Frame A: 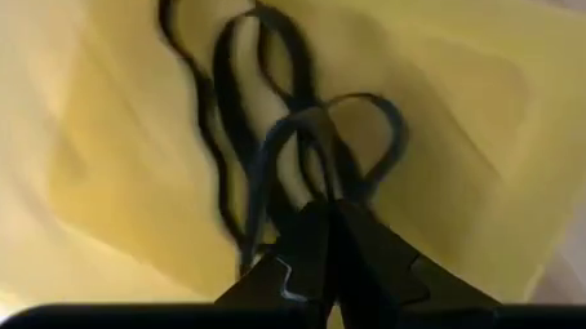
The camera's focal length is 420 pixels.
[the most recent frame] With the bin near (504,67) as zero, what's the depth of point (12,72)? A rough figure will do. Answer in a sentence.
Behind the bin near (504,67), at a greater camera distance, sits point (12,72), by 7 centimetres.
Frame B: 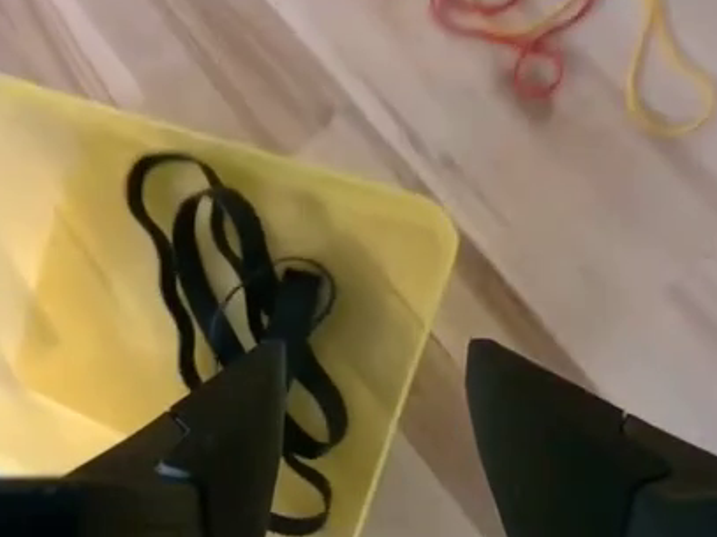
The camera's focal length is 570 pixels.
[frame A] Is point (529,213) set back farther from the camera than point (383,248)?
yes
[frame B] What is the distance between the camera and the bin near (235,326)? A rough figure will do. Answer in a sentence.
From where the picture was taken, the bin near (235,326) is about 30 centimetres away.
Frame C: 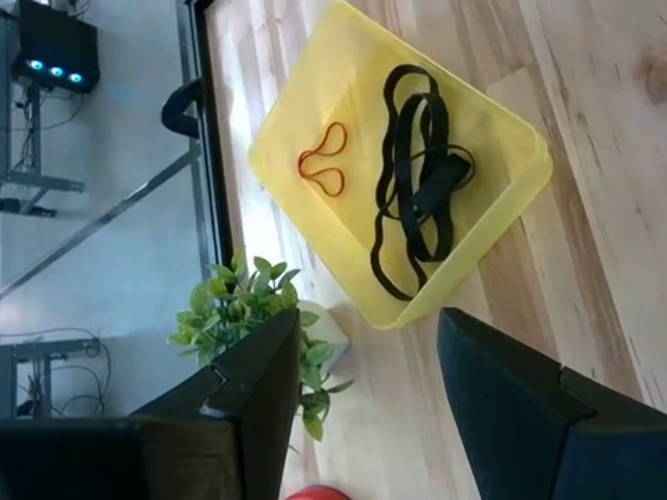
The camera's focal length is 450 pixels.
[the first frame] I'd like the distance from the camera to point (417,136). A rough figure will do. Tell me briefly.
In camera coordinates, point (417,136) has a depth of 19 centimetres.
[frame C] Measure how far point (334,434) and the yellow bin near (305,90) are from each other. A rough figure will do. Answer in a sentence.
In the real scene, point (334,434) and the yellow bin near (305,90) are separated by 36 centimetres, point to point.
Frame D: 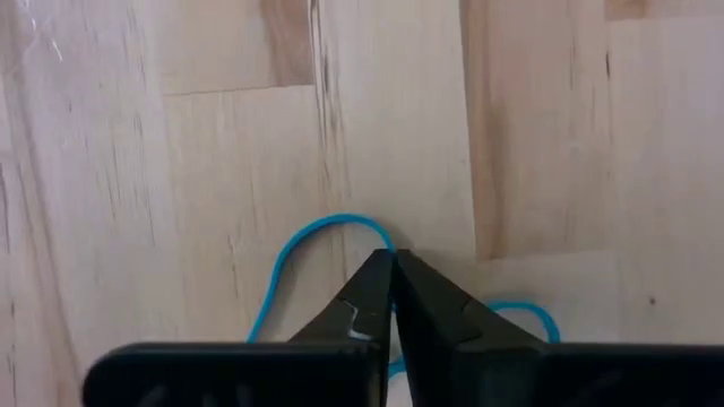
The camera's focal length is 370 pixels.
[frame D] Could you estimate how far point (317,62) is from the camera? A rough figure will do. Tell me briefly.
The picture puts point (317,62) at a depth of 8 centimetres.
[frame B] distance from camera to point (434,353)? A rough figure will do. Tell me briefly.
The distance between the lens and point (434,353) is 29 centimetres.
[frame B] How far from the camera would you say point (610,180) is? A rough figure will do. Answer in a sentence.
As far as I can tell, point (610,180) is 27 centimetres from the camera.
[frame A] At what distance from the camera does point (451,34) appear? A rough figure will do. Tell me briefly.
The distance from the camera to point (451,34) is 18 centimetres.
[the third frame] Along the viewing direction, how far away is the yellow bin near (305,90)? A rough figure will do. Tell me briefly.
The yellow bin near (305,90) sits 47 centimetres from the camera.
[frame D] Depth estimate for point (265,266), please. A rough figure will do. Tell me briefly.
The camera sees point (265,266) at a depth of 9 centimetres.
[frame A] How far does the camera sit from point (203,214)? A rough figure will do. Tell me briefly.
The range from the camera to point (203,214) is 23 centimetres.
